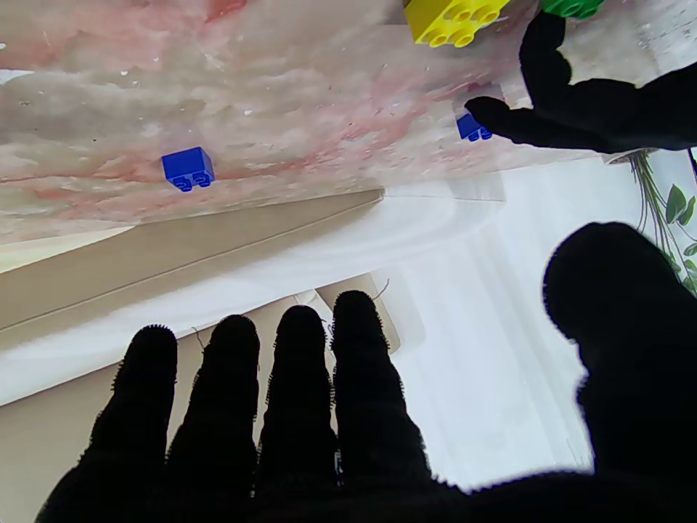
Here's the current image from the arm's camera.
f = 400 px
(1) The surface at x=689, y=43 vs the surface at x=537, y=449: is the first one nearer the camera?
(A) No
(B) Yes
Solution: (B) Yes
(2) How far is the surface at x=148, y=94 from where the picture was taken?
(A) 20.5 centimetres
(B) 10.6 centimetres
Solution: (A) 20.5 centimetres
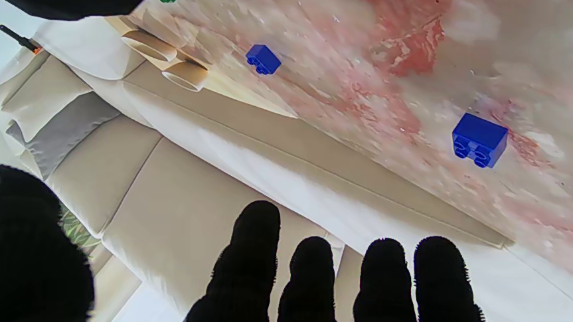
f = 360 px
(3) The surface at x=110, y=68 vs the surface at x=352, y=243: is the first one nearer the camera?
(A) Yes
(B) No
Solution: (B) No
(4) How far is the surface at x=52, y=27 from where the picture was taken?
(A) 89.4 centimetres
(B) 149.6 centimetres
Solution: (A) 89.4 centimetres
